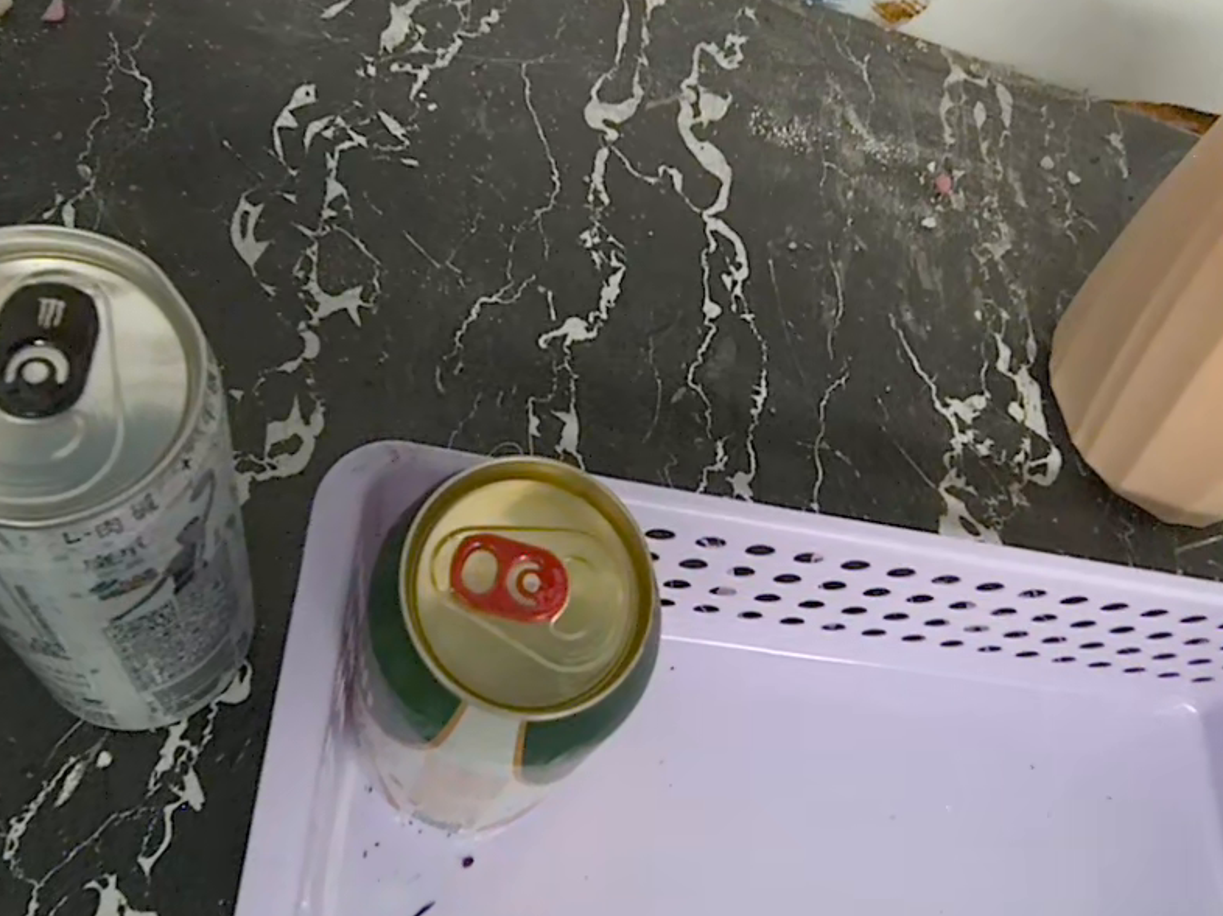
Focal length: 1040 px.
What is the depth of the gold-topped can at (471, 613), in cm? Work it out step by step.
Actual span ≈ 6.1 cm
Edges: (392, 527), (593, 746)
Apparent span = √((593 - 392)² + (746 - 527)²) = 297 px
Distance from the camera = focal length × actual span / apparent span = 1040 × 6.1 / 297 = 21.4 cm
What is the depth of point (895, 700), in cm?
36.2
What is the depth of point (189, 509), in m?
0.194
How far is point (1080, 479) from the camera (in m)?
0.428
